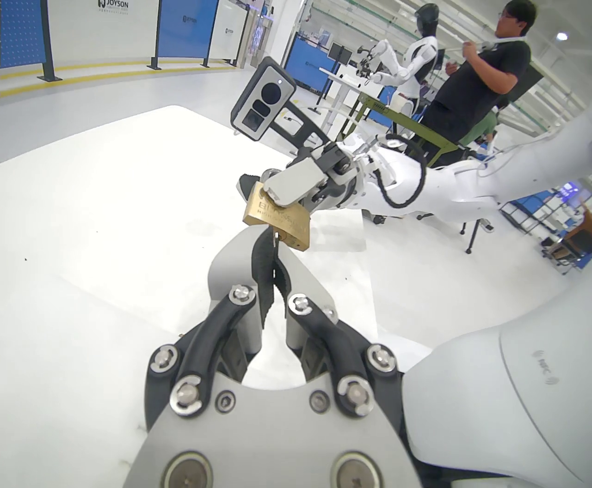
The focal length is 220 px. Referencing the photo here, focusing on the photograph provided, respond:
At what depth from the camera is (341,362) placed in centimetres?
6.7

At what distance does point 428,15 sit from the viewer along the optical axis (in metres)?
1.63

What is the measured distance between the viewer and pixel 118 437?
15.3 centimetres

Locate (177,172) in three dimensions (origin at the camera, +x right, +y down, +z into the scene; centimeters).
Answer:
(-18.8, -13.7, 40.1)

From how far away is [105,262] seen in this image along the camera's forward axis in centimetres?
24.2

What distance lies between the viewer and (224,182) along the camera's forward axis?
43.5cm

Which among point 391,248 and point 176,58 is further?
point 176,58

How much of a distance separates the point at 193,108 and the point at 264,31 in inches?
141.58

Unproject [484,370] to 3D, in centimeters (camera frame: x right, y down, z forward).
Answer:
(27.0, 16.4, 27.2)

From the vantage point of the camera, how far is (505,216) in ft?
13.30

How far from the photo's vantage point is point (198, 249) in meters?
0.30

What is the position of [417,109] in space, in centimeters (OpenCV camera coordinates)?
(139.8, -139.7, 216.1)

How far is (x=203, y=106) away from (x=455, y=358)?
9.881ft

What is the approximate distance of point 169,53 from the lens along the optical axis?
2855 millimetres

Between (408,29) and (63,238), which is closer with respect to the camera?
(63,238)

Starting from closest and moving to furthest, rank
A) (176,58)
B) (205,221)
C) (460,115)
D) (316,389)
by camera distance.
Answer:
(316,389) < (205,221) < (460,115) < (176,58)

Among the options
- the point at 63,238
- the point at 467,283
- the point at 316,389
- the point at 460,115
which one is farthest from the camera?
the point at 467,283

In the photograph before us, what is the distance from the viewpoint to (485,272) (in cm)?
229.5

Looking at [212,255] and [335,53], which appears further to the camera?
[335,53]

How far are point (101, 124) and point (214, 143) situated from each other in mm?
1682

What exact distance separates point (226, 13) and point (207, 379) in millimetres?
5247

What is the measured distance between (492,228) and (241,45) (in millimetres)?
5590

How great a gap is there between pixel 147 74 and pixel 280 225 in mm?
3555
